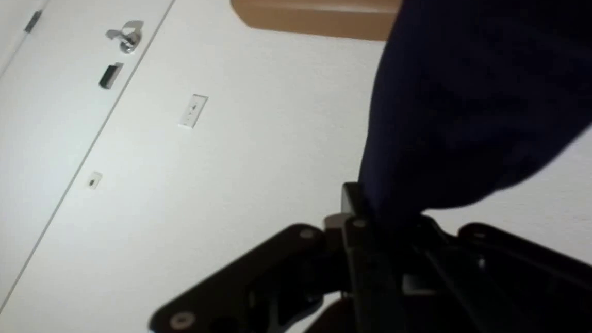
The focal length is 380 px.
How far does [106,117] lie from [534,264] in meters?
1.560

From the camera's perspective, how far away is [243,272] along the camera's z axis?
10.1 centimetres

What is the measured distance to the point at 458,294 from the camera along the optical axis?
8.6cm

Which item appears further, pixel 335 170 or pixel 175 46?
pixel 175 46

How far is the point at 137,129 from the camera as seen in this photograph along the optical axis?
1332 millimetres

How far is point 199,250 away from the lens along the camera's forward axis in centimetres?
103.5

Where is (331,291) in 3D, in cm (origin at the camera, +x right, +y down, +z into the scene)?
(1.2, 4.1, 12.4)

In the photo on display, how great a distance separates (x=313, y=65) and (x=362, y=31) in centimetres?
16.6

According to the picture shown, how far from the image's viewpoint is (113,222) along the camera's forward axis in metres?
1.227

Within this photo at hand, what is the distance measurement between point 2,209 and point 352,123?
57.76 inches

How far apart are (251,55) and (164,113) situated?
0.364 meters

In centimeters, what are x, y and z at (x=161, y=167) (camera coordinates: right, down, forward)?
(-42.9, 0.4, 121.3)

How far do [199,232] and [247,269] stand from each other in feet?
3.277

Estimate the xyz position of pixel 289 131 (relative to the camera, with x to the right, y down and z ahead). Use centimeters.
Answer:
(-1.9, -9.7, 104.1)

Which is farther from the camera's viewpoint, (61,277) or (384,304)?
(61,277)

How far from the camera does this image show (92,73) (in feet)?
5.216

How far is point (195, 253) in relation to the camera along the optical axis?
1.038 meters

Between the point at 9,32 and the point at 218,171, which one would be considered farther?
the point at 9,32

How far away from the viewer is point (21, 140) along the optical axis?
164.8 centimetres

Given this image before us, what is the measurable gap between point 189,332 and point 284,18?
1120 millimetres

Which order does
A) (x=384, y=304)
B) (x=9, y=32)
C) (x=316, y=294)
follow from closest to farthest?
(x=384, y=304), (x=316, y=294), (x=9, y=32)

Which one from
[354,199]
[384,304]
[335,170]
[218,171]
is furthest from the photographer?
[218,171]

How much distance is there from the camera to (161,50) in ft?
4.706
